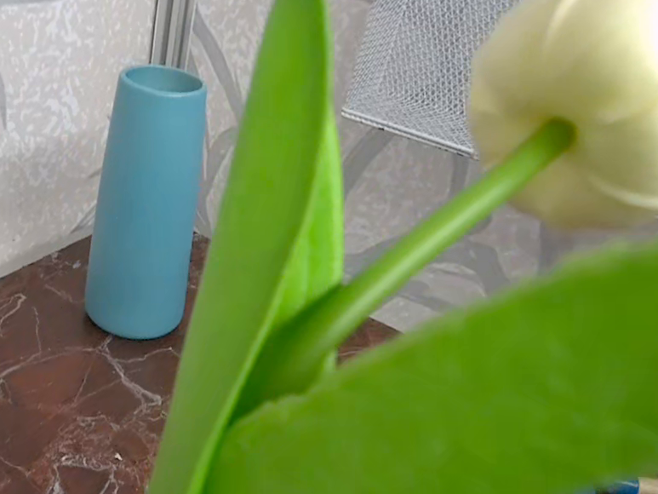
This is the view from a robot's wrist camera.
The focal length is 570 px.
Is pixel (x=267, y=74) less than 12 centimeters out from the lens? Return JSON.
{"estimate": true}
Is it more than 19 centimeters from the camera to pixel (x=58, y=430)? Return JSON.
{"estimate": true}
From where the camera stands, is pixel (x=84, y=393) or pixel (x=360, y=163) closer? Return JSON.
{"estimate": "pixel (x=84, y=393)"}
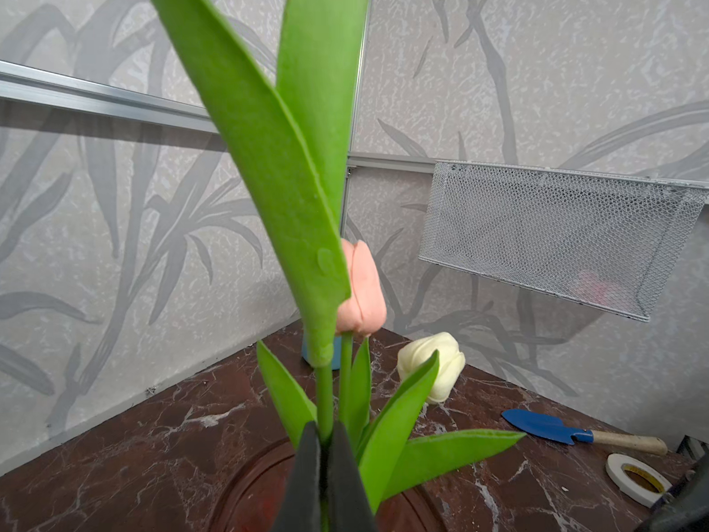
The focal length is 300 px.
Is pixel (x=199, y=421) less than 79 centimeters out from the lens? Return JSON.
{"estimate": true}
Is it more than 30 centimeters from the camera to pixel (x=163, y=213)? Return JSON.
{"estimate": true}
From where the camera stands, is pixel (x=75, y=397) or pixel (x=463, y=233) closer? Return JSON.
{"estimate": "pixel (x=75, y=397)"}
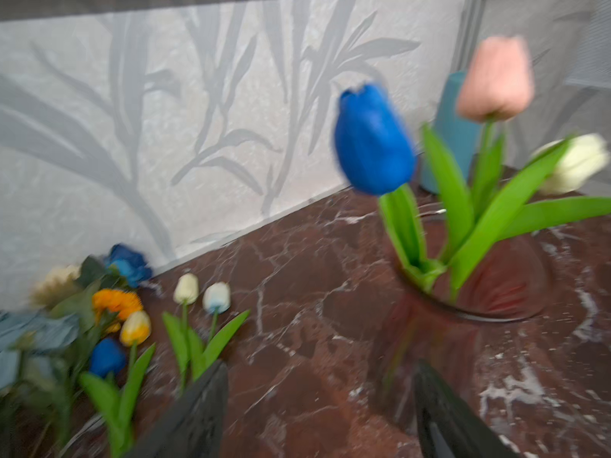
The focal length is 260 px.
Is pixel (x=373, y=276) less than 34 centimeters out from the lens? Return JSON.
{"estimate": false}
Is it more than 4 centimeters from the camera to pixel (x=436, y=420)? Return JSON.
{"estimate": true}
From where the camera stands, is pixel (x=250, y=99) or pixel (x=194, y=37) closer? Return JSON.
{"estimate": "pixel (x=194, y=37)"}
